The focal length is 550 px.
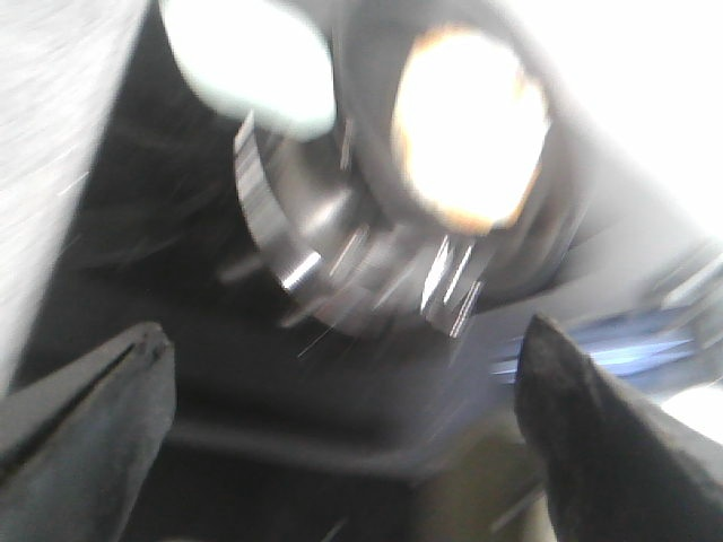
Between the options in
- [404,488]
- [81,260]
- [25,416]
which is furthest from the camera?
[404,488]

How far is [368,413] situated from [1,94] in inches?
9.05

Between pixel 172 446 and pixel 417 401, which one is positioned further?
pixel 417 401

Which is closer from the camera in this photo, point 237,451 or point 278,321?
point 237,451

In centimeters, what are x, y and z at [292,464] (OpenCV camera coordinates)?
(-3.4, 10.6, 26.9)

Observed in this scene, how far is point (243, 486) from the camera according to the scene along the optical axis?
25.0 cm

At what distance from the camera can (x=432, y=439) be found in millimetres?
334

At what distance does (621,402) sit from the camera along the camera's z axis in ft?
0.26

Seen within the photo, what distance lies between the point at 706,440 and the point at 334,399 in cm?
23.9

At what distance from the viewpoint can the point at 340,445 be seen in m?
0.29

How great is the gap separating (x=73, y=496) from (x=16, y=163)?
192 mm

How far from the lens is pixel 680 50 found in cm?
53.7

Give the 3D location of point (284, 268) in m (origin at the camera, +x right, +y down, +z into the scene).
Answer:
(-0.040, 0.011, 0.285)

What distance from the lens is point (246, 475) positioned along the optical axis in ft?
0.83

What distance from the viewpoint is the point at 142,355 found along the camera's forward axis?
0.294 feet

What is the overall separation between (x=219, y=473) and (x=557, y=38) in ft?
1.64

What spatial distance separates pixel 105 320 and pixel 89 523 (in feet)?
0.54

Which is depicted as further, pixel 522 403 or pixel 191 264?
pixel 191 264

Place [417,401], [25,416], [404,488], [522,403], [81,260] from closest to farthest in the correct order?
1. [25,416]
2. [522,403]
3. [81,260]
4. [404,488]
5. [417,401]

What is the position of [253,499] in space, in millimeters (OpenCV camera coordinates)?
(-49, 115, 252)

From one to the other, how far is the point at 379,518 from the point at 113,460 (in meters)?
0.25

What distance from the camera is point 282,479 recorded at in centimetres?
26.4

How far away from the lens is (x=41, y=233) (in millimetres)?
221
